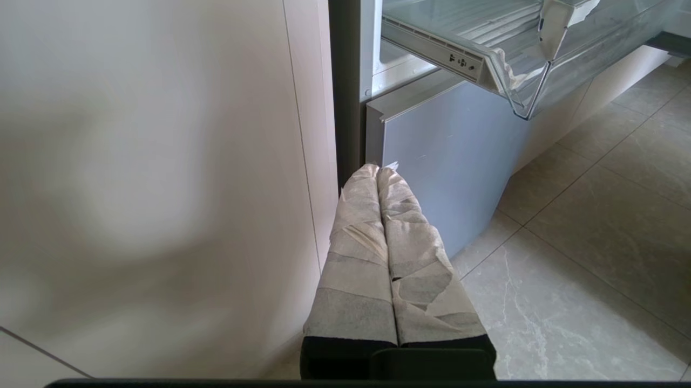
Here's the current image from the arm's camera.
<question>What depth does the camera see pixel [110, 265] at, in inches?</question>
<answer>19.1</answer>
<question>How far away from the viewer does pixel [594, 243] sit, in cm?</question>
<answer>134.7</answer>
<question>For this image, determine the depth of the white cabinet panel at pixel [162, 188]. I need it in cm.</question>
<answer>46.5</answer>
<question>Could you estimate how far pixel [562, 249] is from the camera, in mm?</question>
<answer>1328</answer>
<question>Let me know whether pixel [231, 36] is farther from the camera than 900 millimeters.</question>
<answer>no</answer>
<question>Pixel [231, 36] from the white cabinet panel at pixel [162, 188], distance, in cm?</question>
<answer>21.4</answer>
